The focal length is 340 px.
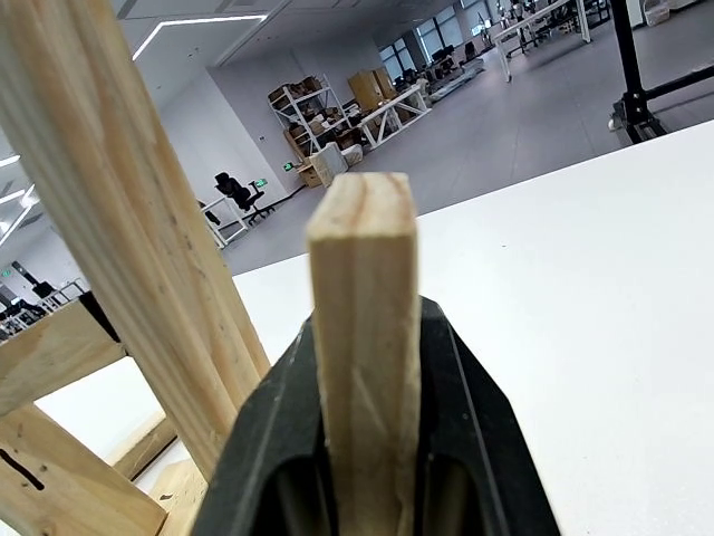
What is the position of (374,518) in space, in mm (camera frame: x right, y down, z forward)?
(1, 44, 64)

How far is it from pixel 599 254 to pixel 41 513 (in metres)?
0.315

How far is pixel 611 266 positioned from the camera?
20.3 cm

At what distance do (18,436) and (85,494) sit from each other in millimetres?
40

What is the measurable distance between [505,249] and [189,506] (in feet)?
0.881

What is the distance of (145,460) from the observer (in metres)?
0.262

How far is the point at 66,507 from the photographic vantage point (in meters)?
0.146

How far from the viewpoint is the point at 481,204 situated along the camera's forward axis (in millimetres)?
352

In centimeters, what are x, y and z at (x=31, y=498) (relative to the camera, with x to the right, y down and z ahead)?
(-14.0, 8.8, 13.6)

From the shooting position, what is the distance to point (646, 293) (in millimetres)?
177

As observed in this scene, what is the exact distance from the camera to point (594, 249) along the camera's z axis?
0.221 meters

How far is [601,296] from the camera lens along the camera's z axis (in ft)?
0.621

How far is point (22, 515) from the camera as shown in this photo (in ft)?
0.433

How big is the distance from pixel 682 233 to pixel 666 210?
3.0 centimetres

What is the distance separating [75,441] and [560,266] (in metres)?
0.288

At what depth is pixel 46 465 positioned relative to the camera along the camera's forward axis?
5.71 inches

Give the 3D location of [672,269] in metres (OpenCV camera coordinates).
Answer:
(0.161, -0.008, 0.180)
